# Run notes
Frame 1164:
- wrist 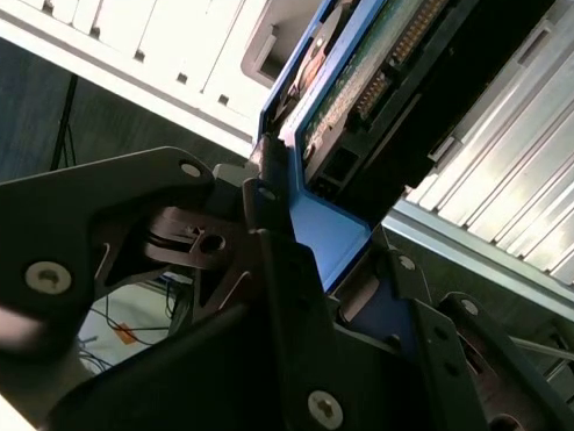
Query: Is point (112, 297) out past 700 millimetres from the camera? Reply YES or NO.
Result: YES
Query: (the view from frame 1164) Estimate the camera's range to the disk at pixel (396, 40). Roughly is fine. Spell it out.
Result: one hundred thirteen millimetres
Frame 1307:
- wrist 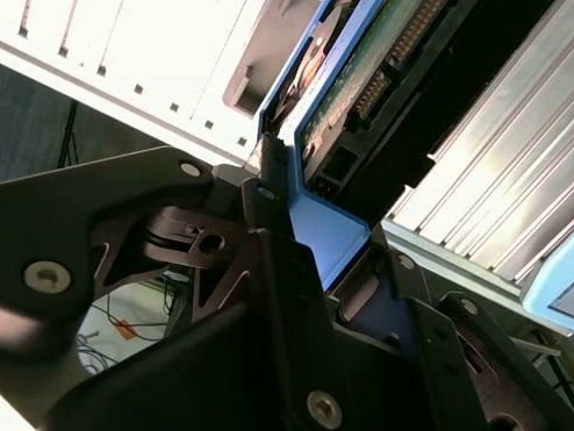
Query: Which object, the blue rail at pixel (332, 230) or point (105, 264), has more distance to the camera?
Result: the blue rail at pixel (332, 230)
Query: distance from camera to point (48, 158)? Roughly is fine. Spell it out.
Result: one thousand four hundred twelve millimetres
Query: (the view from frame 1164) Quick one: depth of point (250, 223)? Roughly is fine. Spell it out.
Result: one hundred three millimetres
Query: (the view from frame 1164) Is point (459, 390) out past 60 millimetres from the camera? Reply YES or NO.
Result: YES
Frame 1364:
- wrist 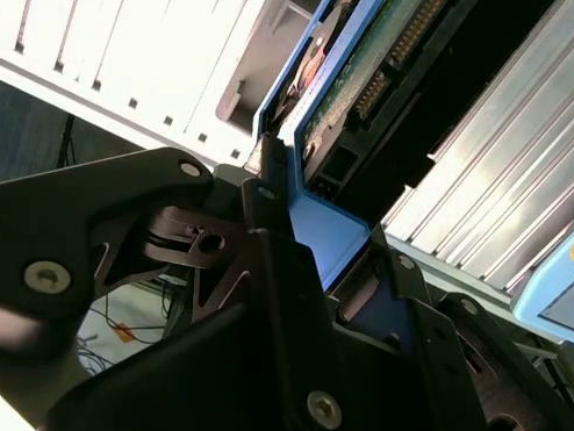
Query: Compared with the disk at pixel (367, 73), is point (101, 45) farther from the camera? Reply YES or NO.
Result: YES
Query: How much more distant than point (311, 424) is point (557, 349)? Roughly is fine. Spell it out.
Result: one thousand five hundred fifty-nine millimetres
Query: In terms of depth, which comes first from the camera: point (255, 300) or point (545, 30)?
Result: point (255, 300)
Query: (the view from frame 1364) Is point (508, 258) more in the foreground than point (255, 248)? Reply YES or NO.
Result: NO
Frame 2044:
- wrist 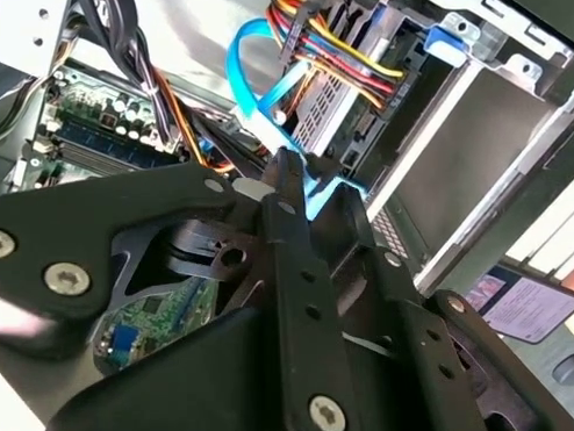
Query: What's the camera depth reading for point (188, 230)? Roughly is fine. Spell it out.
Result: one hundred one millimetres
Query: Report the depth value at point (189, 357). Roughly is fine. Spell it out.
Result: seventy-one millimetres
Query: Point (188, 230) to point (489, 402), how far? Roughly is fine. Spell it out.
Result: seventy-six millimetres
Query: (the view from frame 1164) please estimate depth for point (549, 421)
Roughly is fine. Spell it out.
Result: ninety-five millimetres
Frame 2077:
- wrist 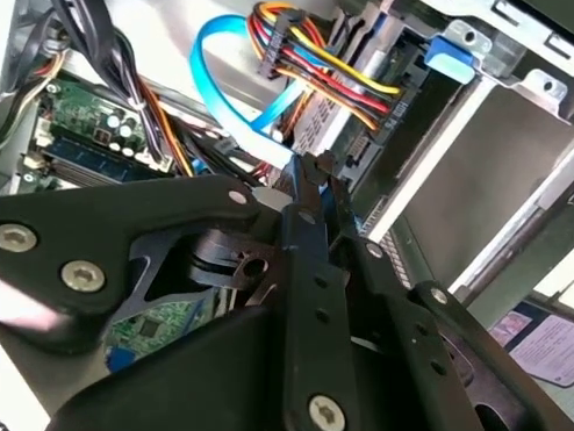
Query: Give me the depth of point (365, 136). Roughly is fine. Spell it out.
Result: one hundred seventy-nine millimetres
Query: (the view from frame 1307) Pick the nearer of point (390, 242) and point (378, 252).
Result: point (378, 252)
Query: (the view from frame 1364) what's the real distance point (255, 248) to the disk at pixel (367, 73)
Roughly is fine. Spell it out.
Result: sixty-two millimetres
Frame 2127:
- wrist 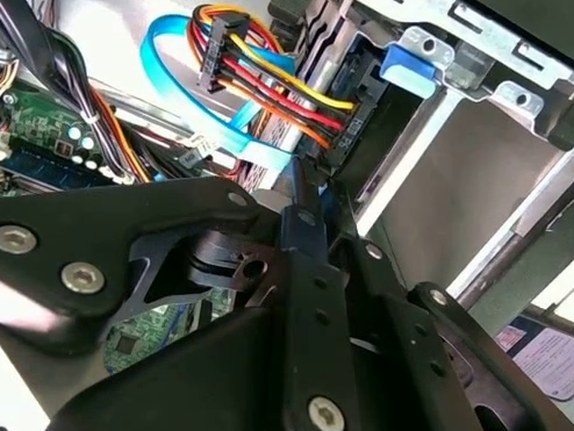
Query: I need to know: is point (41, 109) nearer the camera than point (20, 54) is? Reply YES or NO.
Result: NO
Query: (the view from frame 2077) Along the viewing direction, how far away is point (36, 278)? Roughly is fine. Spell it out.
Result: sixty-six millimetres
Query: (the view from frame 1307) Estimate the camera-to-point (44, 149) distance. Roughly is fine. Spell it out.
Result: one thousand three hundred ninety-eight millimetres
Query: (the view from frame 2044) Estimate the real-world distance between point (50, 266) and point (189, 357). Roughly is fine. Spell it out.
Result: twenty-five millimetres
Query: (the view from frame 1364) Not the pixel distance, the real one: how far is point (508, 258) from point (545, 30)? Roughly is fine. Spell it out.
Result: two hundred seventy-two millimetres
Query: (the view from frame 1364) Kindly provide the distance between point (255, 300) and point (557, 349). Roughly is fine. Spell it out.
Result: one thousand eight hundred seventy millimetres
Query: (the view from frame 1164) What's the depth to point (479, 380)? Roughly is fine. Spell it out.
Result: one hundred twelve millimetres
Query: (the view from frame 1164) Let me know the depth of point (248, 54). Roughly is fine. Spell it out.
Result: three hundred eighty-one millimetres
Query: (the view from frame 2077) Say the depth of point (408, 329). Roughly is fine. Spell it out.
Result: ninety-two millimetres
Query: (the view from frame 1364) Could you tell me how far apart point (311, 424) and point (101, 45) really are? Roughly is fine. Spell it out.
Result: four hundred seventy-three millimetres
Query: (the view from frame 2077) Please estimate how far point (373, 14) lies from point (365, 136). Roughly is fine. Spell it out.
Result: sixty-six millimetres
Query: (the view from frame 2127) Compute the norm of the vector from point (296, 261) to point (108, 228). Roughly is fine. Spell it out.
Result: thirty-eight millimetres
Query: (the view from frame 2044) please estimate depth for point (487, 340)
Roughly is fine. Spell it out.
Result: one hundred nine millimetres
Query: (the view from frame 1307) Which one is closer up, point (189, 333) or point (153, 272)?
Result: point (189, 333)
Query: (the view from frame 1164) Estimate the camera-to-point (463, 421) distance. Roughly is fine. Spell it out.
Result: seventy-eight millimetres
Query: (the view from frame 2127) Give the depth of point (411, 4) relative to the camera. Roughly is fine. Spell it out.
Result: one hundred twenty millimetres
